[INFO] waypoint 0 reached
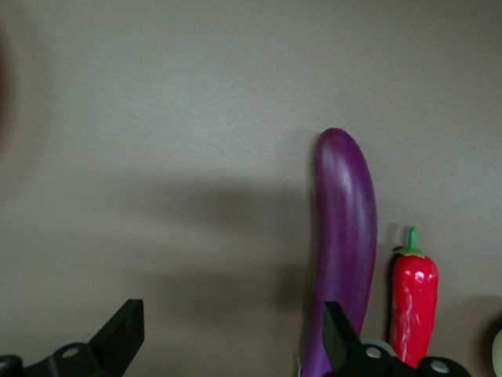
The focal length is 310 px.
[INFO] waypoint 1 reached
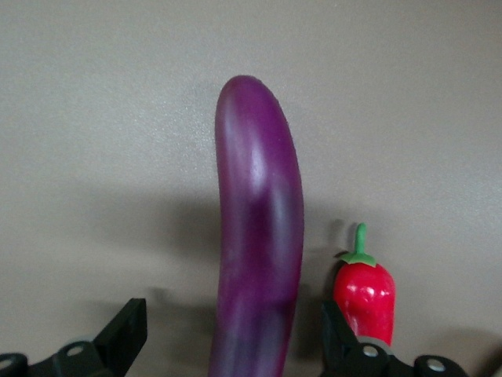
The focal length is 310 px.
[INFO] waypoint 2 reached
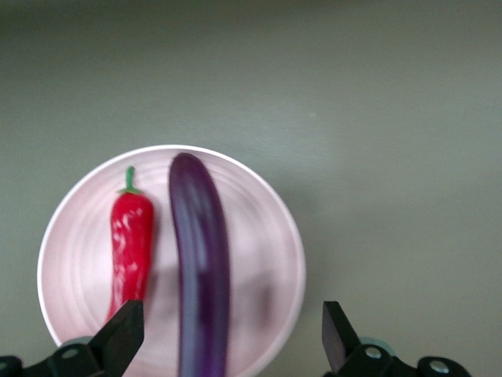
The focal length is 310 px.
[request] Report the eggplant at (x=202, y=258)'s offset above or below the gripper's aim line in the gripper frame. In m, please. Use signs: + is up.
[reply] +0.014
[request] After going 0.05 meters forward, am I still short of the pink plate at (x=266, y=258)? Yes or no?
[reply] Yes
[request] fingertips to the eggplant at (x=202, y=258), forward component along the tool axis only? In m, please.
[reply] 0.041
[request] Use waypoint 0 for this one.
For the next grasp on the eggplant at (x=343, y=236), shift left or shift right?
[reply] right
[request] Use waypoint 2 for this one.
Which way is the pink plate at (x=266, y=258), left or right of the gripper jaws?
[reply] right
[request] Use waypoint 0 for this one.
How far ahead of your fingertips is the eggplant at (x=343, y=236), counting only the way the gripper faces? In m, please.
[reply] 0.044
